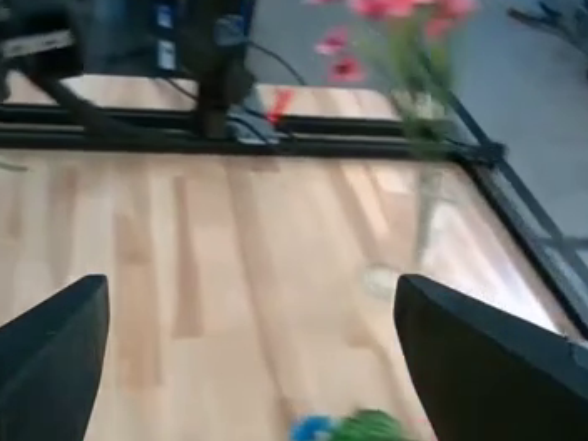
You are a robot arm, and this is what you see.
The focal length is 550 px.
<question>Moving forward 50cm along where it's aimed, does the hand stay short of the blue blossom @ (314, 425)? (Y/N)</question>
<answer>N</answer>
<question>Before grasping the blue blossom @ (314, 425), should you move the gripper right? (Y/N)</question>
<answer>Y</answer>
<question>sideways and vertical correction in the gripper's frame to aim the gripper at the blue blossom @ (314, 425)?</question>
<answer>right by 7.4cm, down by 27.5cm</answer>
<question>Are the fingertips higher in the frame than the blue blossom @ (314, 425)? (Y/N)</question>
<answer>Y</answer>
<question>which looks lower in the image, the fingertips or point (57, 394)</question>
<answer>point (57, 394)</answer>
